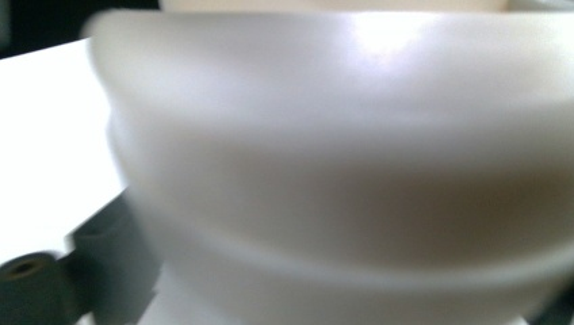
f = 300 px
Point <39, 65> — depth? approx. 30.2 cm
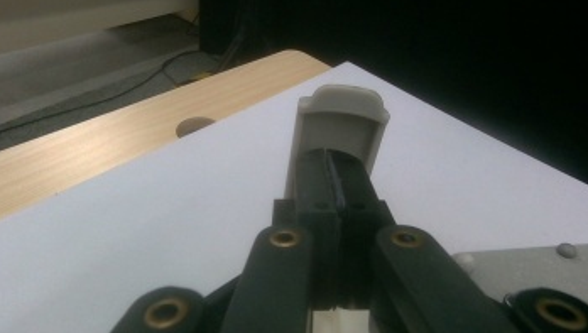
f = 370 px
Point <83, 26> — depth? approx. 136.2 cm
